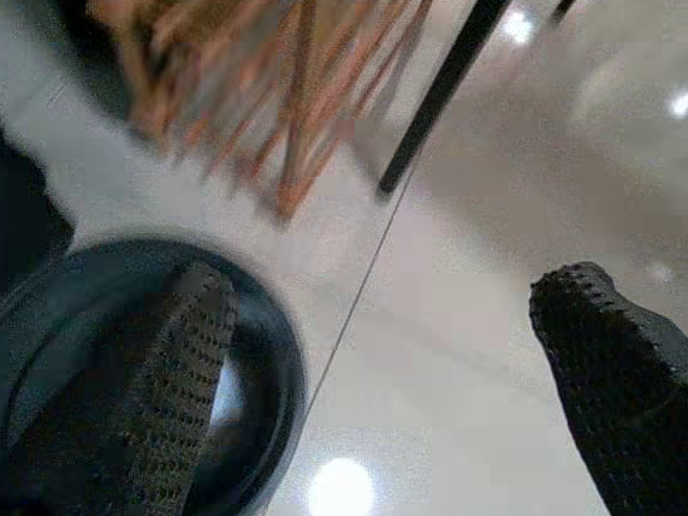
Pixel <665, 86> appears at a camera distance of 0.851 metres.
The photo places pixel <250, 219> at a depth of 0.638 metres.
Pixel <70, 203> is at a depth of 0.605 metres.
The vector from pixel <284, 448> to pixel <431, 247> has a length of 0.371 metres.
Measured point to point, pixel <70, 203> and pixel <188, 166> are 0.148 metres apart.
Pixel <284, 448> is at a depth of 0.381 metres.
